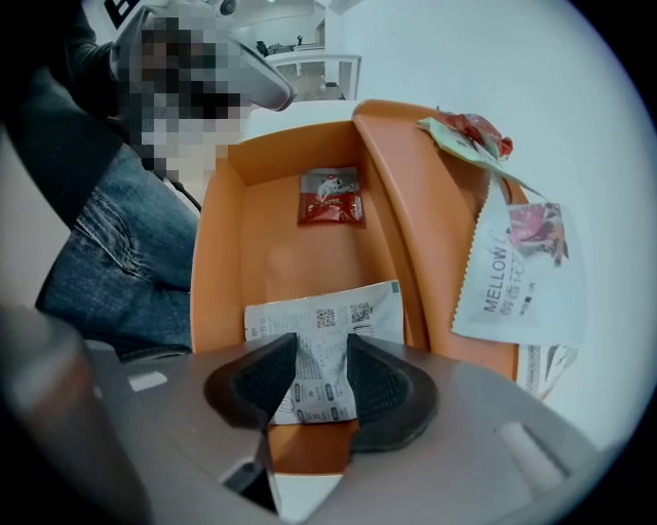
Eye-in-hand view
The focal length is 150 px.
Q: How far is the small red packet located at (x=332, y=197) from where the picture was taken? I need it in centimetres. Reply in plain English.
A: The small red packet located at (x=332, y=197) sits 14.1 cm from the camera.
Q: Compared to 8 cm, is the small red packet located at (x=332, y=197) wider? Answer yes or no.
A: No.
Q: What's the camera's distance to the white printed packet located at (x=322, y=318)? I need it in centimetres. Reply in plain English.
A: Seen from the camera, the white printed packet located at (x=322, y=318) lies at a depth of 10.8 cm.
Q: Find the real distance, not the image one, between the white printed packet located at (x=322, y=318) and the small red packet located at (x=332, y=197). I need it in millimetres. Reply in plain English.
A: The straight-line distance between the white printed packet located at (x=322, y=318) and the small red packet located at (x=332, y=197) is 108 mm.
